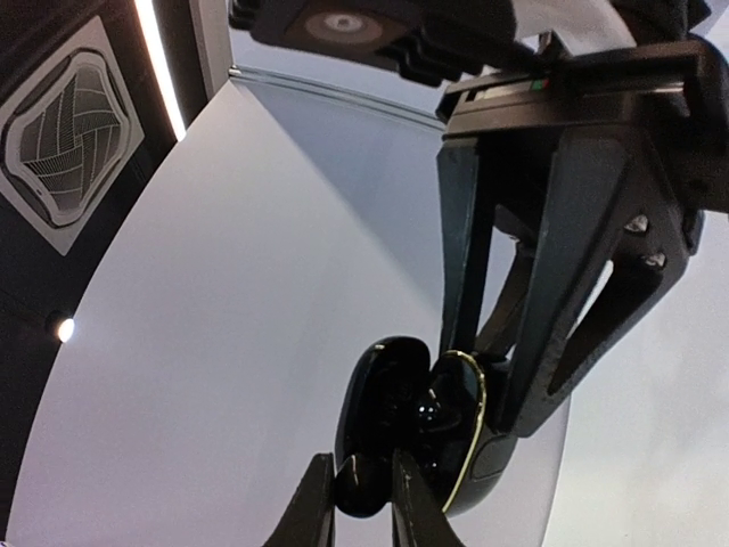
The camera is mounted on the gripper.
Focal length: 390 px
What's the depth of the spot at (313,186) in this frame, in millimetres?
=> 775 millimetres.
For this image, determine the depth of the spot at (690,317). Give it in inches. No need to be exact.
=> 16 inches.
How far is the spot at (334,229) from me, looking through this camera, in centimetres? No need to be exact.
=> 74 centimetres.
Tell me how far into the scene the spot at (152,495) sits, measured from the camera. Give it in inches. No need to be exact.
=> 19 inches.
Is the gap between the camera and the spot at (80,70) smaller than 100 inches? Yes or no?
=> Yes.
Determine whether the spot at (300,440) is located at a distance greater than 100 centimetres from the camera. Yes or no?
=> No.
